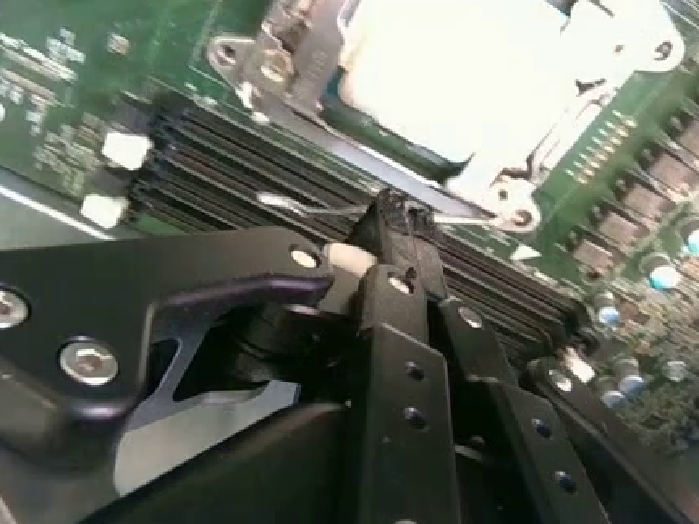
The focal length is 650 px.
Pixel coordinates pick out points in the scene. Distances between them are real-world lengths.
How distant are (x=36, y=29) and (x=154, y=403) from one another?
0.119 metres

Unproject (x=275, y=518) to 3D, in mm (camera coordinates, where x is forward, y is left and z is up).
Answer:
(67, 8, -27)

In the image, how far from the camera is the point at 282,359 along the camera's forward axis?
10.9 centimetres

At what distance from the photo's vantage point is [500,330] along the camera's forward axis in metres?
0.209

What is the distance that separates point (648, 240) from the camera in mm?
190

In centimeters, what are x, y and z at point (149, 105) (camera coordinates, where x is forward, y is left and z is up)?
(16.1, 5.0, 3.9)

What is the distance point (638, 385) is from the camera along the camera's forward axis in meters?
0.217

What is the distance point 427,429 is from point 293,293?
0.034 m

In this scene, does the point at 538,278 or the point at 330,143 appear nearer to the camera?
the point at 330,143

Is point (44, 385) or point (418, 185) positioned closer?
point (44, 385)

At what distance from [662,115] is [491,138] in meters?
0.046

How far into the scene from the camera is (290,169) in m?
0.181

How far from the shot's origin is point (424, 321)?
11.4 cm

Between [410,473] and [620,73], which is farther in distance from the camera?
[620,73]

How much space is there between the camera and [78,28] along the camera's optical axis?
163mm

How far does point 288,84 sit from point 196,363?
85 millimetres

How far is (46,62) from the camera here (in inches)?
6.62
